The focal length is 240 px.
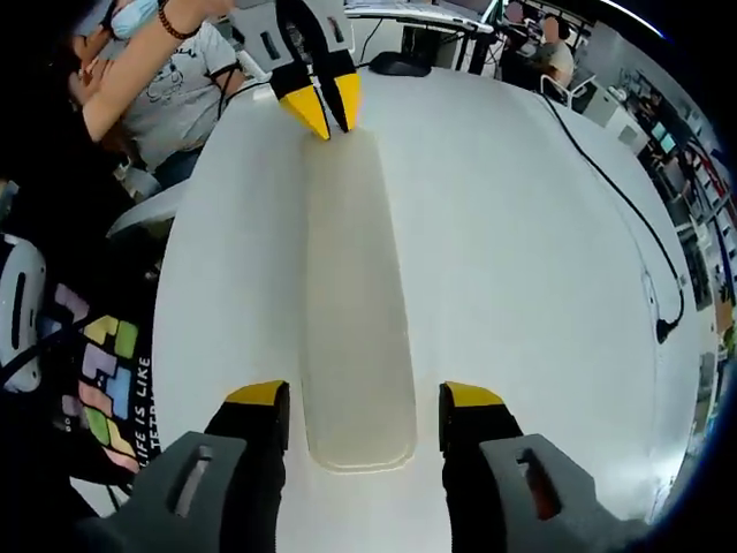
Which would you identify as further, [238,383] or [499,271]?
[499,271]

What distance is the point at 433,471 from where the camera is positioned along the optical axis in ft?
0.371

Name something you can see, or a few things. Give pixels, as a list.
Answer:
- people (165,72)
- black cable (658,241)

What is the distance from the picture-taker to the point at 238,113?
0.245 metres

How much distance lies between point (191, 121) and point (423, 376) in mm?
700

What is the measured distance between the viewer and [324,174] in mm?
155

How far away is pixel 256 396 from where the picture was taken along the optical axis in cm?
8.4

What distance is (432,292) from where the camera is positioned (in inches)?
6.21

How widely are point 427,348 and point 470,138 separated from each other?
0.751 ft

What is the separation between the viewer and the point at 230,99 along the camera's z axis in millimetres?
270

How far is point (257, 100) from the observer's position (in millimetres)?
257

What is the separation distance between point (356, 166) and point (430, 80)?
0.957ft

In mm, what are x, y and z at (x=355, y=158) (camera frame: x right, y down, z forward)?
(-7, -84, 159)

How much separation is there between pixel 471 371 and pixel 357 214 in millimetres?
123

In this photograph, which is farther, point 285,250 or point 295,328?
point 285,250

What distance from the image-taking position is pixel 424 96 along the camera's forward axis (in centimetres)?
25.8

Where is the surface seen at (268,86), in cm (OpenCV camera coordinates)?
(-14.1, -27.7, 25.5)
